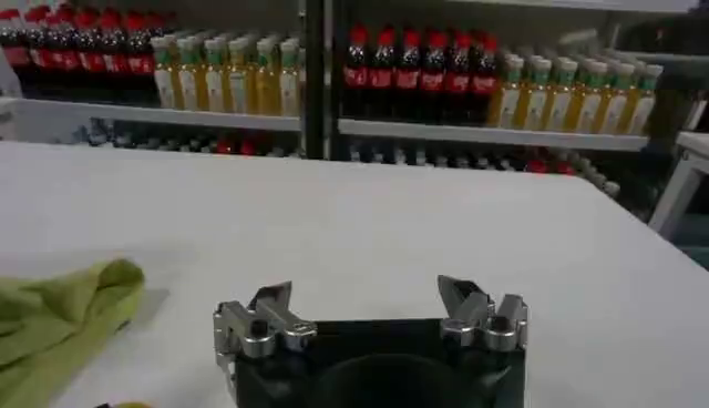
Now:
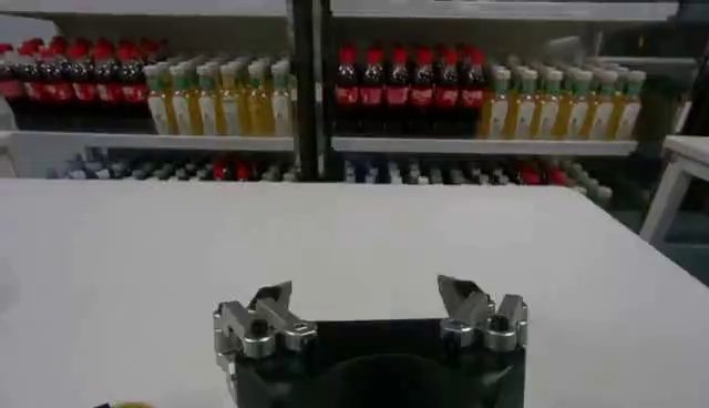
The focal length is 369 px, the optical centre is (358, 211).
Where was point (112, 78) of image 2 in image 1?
[119, 48]
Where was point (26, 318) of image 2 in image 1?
[26, 278]
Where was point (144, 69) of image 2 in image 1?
[151, 41]
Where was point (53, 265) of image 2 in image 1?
[55, 229]
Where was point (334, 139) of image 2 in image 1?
[340, 121]
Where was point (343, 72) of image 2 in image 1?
[354, 53]
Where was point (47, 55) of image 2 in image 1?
[53, 23]
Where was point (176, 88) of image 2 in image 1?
[183, 61]
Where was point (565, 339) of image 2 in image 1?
[567, 325]
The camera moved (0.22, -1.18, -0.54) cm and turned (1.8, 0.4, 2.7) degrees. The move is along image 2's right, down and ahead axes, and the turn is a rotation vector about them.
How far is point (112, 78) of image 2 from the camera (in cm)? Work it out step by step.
Match in image 1: (119, 48)
Lens distortion: small
Without the rotation = (119, 48) rotated by (-1.8, -0.4, -2.7) degrees = (111, 72)
Disparity in y = 72 - 78 = -6 px, too small to triangulate
Depth by eye ~ 103.6 cm
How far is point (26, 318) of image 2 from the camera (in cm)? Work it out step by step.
Match in image 1: (26, 278)
Lens distortion: small
Without the rotation = (26, 278) rotated by (-1.8, -0.4, -2.7) degrees = (23, 306)
Disparity in y = 306 - 318 = -12 px
Pixels from centre = 306 - 211 = 95 px
Depth = (focal length * move down - pixels from centre * move ahead) / disparity = (369 * (-1.18) - 95 * (-0.54)) / (-12) = (-435.42 - (-51.3)) / (-12) = -384.12 / (-12) = 32.0 cm
